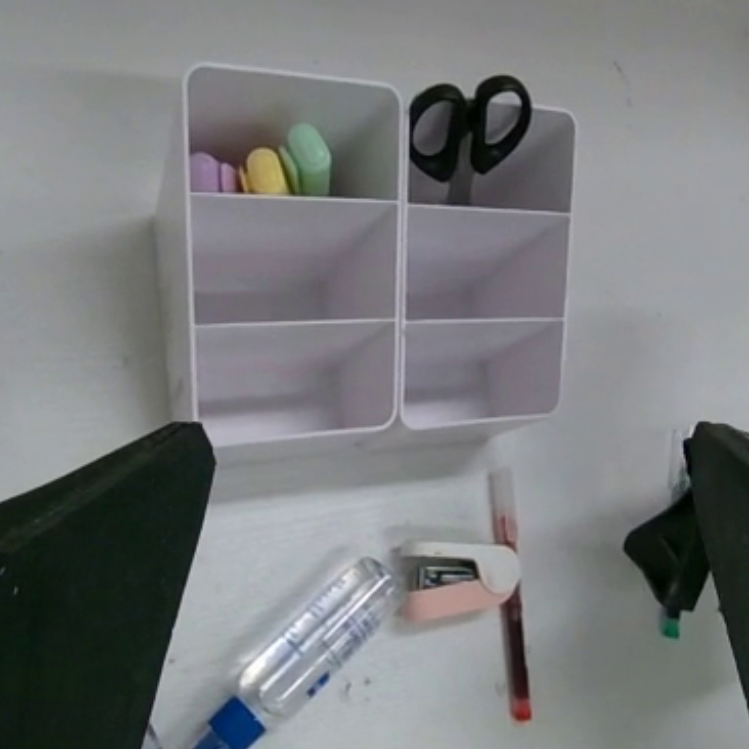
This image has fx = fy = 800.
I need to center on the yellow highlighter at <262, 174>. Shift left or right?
left
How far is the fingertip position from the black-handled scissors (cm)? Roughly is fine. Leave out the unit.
27
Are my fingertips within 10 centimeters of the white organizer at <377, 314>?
No.
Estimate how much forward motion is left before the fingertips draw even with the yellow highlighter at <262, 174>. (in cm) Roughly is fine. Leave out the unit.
19
